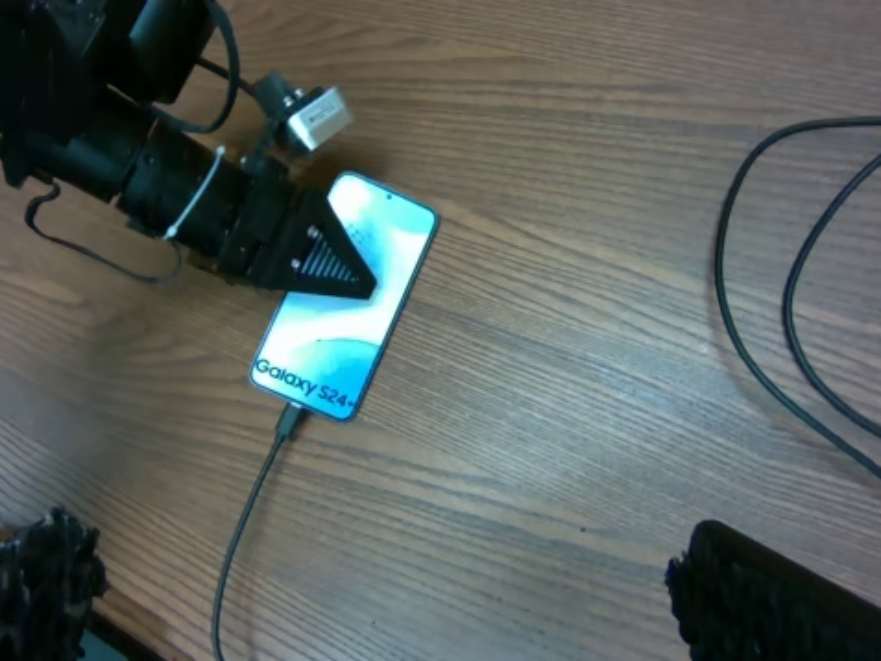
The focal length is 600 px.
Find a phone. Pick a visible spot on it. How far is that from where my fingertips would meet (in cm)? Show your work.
Where the fingertips would meet: at (395, 549), depth ≈ 9.5 cm
Phone: at (322, 348), depth ≈ 41.2 cm
Forward = object depth - fingertip depth = 41.2 - 9.5 = 31.7 cm
Right of the fingertips ≈ -5.1 cm
Down from the fingertips ≈ -2.2 cm
Total distance = √(forward² + right² + down²) = √(31.7² + (-5.1)² + (-2.2)²) = 32.2 cm
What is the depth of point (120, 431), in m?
0.46
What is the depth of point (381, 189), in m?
0.43
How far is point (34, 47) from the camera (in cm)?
24.1
